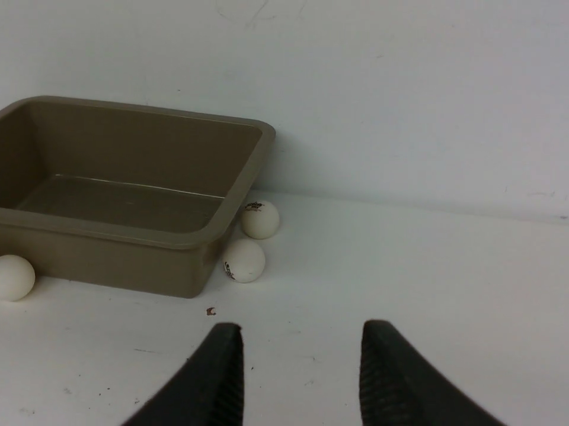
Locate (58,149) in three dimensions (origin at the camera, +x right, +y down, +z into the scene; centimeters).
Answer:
(-26.9, -7.6, 64.7)

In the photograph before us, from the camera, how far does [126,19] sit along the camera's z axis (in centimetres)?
57.5

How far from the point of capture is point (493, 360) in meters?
0.435

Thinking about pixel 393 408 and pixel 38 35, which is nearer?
pixel 393 408

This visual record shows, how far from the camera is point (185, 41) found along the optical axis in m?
0.577

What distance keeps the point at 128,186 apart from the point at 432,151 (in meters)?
0.359

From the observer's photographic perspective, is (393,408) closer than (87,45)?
Yes

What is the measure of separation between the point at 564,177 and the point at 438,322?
0.791ft

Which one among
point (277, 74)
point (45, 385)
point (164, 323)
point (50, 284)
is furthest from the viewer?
point (277, 74)

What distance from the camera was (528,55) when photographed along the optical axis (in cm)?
51.7

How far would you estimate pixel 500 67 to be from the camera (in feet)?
1.733

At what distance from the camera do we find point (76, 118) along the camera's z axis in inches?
24.37

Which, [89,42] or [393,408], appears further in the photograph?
[89,42]

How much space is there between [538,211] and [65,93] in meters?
0.565

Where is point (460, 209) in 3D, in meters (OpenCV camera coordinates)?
(0.206, -0.004, 0.629)

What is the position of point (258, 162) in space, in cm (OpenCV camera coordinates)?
(-2.5, -4.9, 51.7)

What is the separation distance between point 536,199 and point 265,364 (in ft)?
1.213

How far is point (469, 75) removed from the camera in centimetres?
53.9

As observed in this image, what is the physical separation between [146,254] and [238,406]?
0.362 meters

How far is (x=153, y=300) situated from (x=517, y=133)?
1.327 ft

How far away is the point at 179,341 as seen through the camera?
17.76 inches

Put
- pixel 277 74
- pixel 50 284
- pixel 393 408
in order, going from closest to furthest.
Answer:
1. pixel 393 408
2. pixel 50 284
3. pixel 277 74

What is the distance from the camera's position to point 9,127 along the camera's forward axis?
0.597 metres
